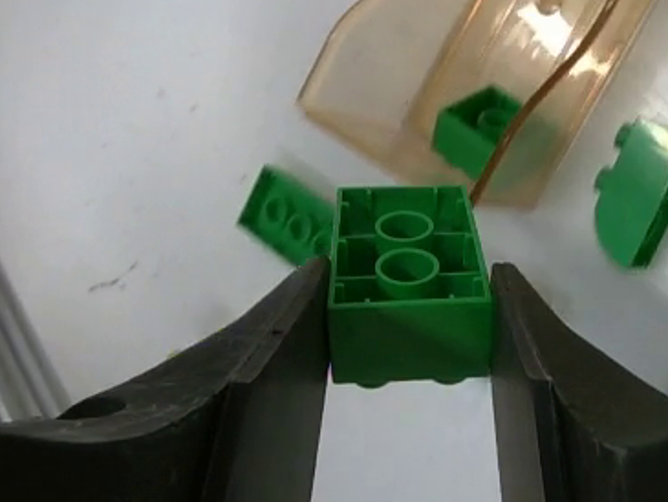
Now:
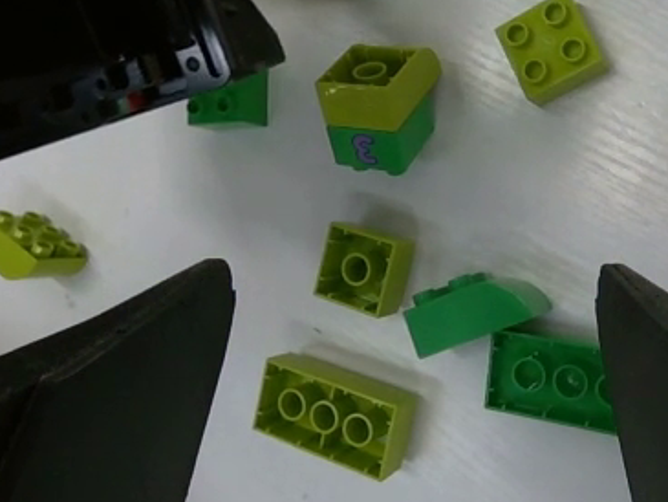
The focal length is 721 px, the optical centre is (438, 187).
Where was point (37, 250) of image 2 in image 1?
hidden
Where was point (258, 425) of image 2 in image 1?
out of view
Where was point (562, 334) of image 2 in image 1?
out of view
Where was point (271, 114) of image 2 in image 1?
hidden
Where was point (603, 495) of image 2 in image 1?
out of view
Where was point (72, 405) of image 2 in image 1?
on the gripper
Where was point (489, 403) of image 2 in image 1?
out of view
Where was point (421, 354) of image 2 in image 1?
out of view
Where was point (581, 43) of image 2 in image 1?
out of view
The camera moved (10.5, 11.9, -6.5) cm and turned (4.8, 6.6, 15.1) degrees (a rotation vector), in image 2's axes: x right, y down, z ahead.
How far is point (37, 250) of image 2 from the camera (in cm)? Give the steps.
Match in image 1: hidden, so can't triangulate
Depth by eye ≈ 35.2 cm
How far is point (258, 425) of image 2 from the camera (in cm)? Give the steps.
Match in image 1: out of view, so can't triangulate
Depth by eye ≈ 30.4 cm
